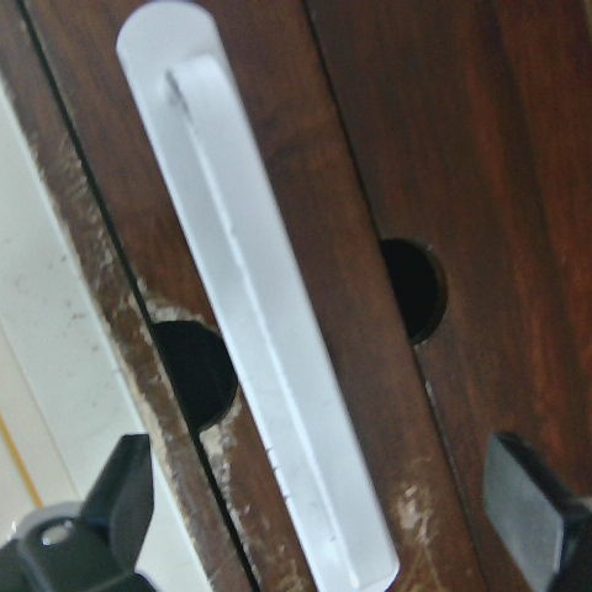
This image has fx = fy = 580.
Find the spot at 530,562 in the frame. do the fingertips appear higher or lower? Higher.
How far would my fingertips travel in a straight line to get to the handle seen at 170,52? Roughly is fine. 12 cm.
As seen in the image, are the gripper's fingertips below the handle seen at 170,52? Yes.
